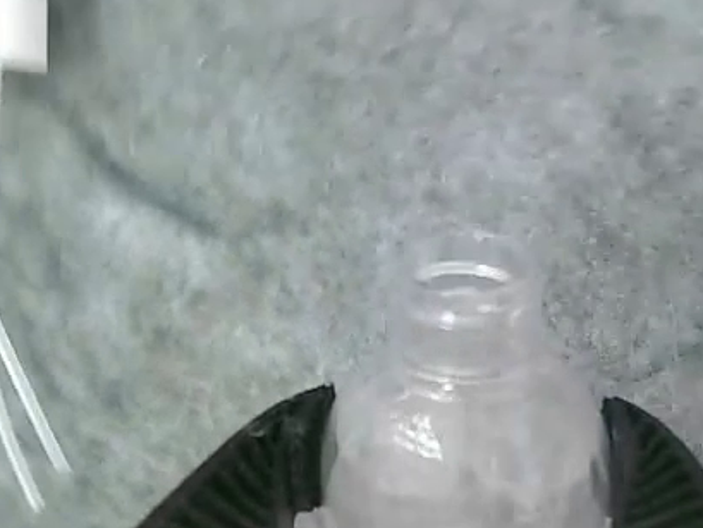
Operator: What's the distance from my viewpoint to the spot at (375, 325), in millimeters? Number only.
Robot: 204
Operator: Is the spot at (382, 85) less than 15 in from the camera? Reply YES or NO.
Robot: YES
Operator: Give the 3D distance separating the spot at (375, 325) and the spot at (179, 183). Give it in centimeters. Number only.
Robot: 6.0
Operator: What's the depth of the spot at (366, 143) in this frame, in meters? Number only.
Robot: 0.194
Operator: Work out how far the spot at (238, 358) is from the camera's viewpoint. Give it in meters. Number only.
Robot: 0.207
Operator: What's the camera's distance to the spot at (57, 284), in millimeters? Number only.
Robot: 203
